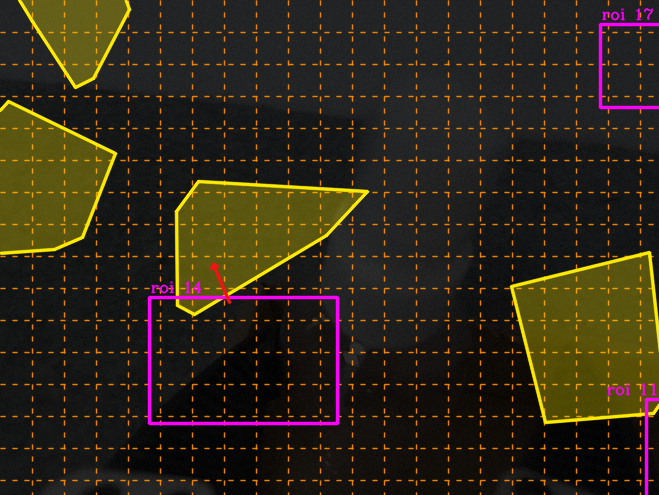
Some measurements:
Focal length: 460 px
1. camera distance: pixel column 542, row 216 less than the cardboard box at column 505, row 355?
Nope.
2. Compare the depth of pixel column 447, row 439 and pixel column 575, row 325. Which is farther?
Pixel column 575, row 325.
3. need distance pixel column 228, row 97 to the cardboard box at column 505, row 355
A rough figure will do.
Roughly 207mm.
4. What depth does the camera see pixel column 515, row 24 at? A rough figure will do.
Roughly 217mm.
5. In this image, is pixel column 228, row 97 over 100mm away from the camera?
Yep.
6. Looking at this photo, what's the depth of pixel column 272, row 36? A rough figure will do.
Roughly 237mm.
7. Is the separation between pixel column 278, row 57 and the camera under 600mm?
Yep.
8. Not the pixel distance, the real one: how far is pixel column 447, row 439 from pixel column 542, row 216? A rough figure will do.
Roughly 124mm.
